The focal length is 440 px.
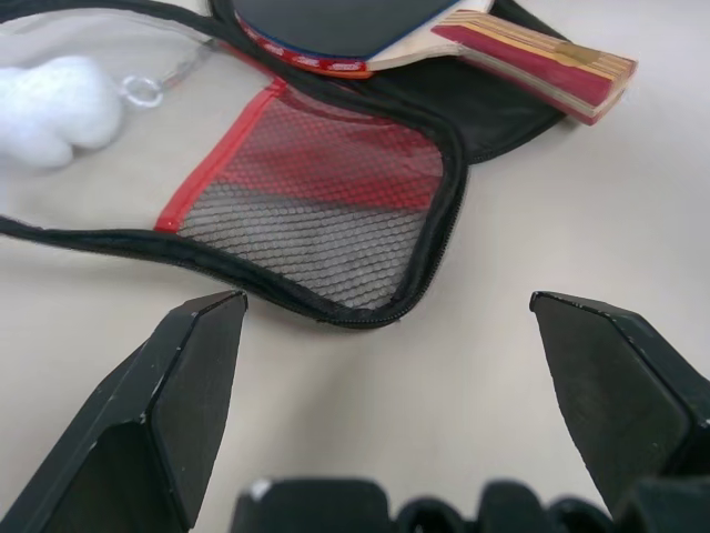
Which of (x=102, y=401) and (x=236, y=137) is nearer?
(x=102, y=401)

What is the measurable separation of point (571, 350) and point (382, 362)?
7.5cm

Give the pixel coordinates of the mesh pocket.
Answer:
(322, 210)

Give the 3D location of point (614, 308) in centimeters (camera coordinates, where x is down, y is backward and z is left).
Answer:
(0.8, -8.2, -4.9)

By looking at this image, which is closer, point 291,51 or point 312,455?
point 312,455

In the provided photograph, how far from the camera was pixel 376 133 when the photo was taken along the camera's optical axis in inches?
8.08

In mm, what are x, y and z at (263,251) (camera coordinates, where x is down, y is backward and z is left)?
(-6, -169, 35)

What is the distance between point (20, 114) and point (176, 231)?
85 mm

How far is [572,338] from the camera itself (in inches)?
3.44

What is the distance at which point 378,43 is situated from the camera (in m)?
0.218

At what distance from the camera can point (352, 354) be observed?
15.4 centimetres

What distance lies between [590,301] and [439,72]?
0.171 m

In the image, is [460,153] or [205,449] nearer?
[205,449]

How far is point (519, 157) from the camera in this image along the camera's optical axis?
20.4cm

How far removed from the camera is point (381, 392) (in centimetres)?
14.7

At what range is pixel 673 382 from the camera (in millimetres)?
63

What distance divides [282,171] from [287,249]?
0.044 meters

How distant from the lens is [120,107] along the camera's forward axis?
0.683 feet
